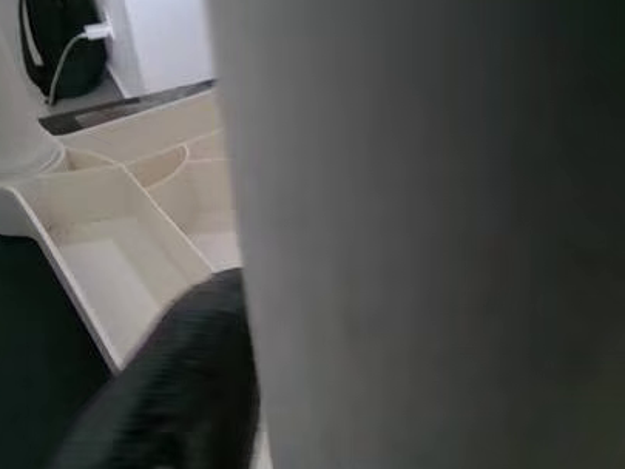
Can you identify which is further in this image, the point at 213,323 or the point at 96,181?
the point at 96,181

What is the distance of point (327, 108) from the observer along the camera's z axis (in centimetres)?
4.7

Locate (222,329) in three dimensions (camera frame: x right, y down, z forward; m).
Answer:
(-0.010, 0.011, 0.074)

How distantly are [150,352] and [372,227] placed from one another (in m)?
0.036

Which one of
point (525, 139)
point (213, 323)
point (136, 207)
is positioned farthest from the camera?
point (136, 207)

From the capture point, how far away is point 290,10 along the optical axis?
0.046 m

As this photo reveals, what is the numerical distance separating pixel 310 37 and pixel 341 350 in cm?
2.8

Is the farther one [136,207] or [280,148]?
[136,207]

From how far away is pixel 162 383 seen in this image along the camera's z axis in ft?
0.222

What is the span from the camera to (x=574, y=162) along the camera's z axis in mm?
40

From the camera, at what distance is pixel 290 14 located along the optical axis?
47 millimetres

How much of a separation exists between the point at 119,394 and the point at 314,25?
45 mm

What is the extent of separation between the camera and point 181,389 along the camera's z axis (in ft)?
0.221

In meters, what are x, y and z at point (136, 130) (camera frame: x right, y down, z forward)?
(-0.105, -0.063, 0.381)

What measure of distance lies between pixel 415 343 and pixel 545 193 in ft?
0.057

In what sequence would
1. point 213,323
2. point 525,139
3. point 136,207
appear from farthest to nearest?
1. point 136,207
2. point 213,323
3. point 525,139

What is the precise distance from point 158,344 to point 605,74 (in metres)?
0.056

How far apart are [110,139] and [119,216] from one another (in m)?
0.064

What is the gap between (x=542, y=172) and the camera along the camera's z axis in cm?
4.1

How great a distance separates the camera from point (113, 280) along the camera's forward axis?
301mm

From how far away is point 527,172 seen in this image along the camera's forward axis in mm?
41

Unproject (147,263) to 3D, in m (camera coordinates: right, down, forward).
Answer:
(-0.079, 0.014, 0.310)

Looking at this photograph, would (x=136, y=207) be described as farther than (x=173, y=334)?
Yes
